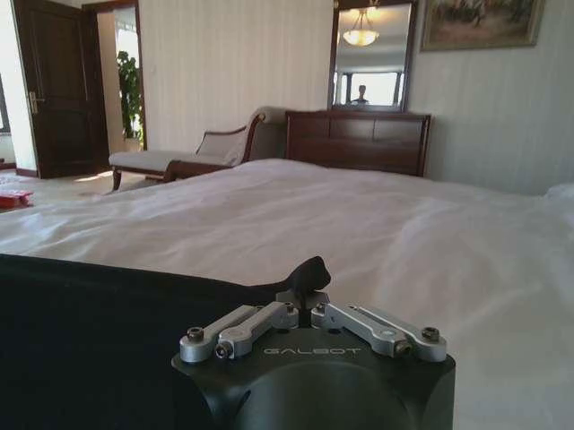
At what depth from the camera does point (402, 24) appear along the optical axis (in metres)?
2.86

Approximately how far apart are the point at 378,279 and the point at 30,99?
4.83 metres

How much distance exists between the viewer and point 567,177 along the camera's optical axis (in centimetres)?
263.0

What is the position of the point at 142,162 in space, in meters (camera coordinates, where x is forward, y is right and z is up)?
(3.484, -1.397, 0.550)

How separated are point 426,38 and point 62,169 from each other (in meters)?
4.28

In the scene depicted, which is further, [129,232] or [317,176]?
[317,176]

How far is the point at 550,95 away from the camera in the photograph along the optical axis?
257.9cm

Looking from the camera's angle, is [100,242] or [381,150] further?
[381,150]

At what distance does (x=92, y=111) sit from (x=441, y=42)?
13.763 feet

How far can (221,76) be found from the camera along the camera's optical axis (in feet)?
12.23

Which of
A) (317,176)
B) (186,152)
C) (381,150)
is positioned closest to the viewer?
(317,176)

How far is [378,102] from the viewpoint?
3083mm

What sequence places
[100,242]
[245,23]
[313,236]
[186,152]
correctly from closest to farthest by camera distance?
[100,242] < [313,236] < [245,23] < [186,152]

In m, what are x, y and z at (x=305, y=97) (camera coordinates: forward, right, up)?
(3.385, 0.220, 1.167)

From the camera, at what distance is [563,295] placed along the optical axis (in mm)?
382

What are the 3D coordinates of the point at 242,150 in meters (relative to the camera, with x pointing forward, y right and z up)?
(2.993, -0.341, 0.578)

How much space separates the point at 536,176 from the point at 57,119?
5.04m

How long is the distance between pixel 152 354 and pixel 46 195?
152.74 inches

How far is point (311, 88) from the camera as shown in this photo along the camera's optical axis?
3.34 metres

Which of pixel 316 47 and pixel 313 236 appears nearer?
pixel 313 236

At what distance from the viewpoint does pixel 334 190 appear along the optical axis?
0.87 meters

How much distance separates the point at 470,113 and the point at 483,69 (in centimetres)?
33.5

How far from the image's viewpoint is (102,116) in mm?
4742
